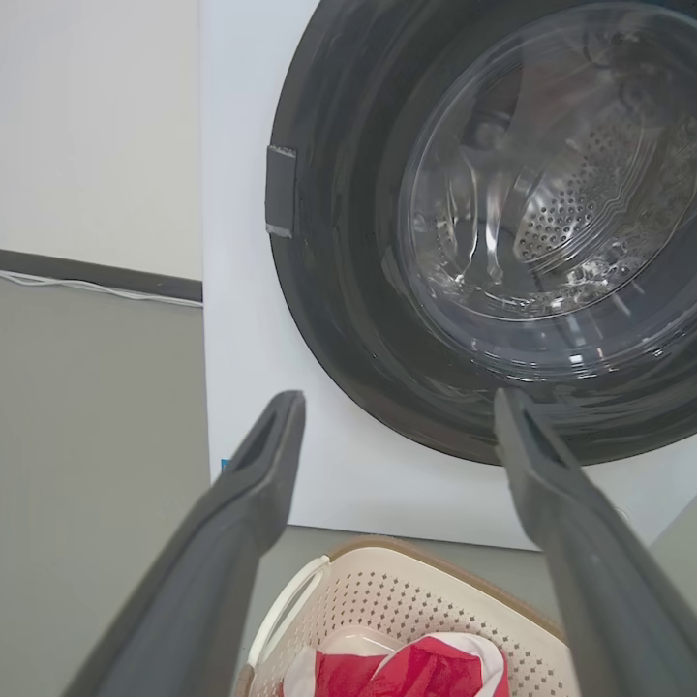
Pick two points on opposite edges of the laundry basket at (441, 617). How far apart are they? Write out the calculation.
Real span ≈ 26.1 cm
Endpoints: (265, 617), (540, 617)
Apparent span = 540 - 265 = 275 px
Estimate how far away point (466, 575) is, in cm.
47.3
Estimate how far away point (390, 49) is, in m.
0.31
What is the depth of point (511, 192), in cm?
42.8
